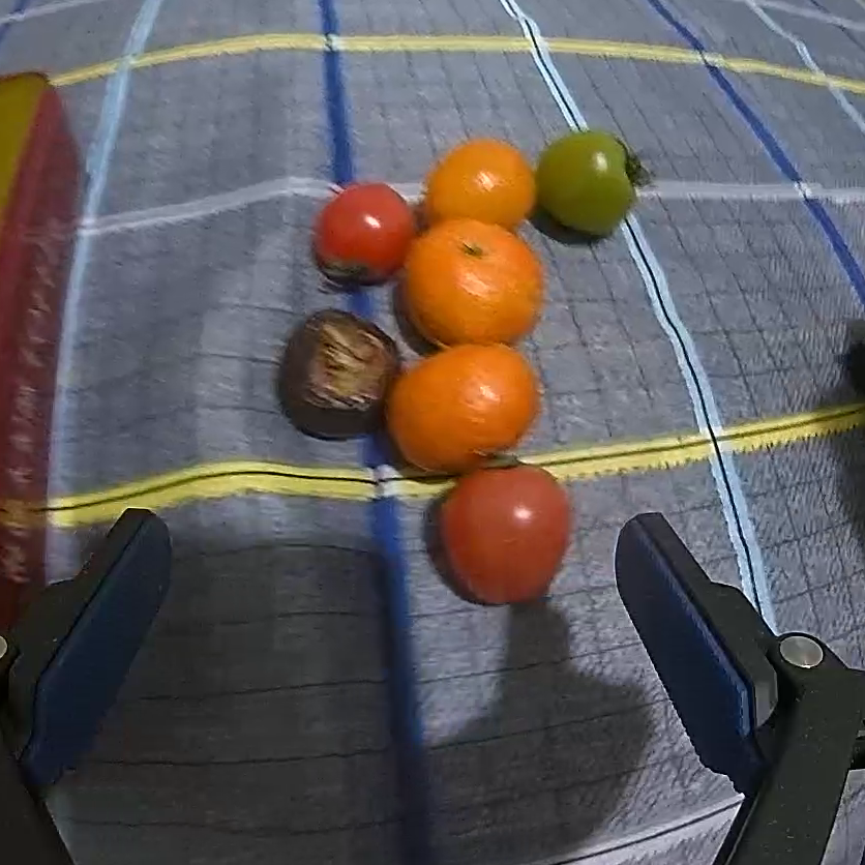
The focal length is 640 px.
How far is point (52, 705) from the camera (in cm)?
6.2
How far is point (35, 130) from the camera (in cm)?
17.4
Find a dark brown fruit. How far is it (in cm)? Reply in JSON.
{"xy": [338, 363], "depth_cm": 16.2}
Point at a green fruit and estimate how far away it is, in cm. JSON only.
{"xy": [586, 172], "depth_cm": 19.5}
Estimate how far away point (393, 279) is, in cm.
20.2
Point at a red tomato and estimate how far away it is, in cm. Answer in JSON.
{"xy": [367, 228], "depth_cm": 18.4}
